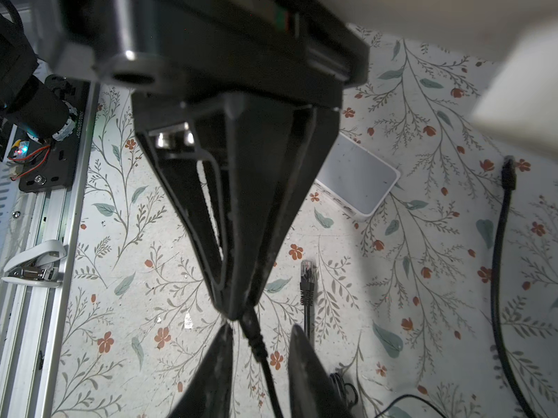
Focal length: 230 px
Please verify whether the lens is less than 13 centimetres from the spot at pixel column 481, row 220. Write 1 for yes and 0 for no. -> 0
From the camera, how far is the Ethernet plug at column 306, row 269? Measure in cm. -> Close to 26 centimetres.
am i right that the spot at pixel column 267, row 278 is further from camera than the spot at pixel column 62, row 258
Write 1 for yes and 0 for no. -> 0
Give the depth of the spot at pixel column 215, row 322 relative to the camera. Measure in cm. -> That's 25 centimetres.
